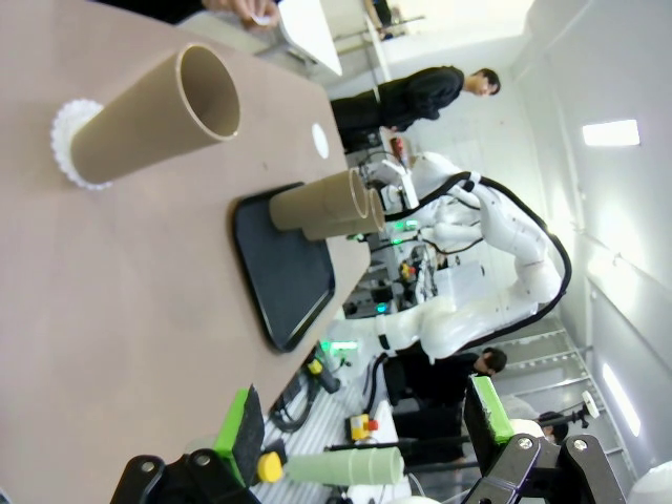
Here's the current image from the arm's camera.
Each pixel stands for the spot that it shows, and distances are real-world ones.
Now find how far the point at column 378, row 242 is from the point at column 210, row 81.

approximately 241.5 cm

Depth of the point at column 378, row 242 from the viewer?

approximately 268.4 cm

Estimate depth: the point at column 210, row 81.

approximately 30.4 cm

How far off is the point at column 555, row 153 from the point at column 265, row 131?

approximately 444.6 cm

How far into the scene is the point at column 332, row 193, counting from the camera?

approximately 61.1 cm

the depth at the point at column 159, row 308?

approximately 38.5 cm

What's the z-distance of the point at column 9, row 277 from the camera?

approximately 22.3 cm

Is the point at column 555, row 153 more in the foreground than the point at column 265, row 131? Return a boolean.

false

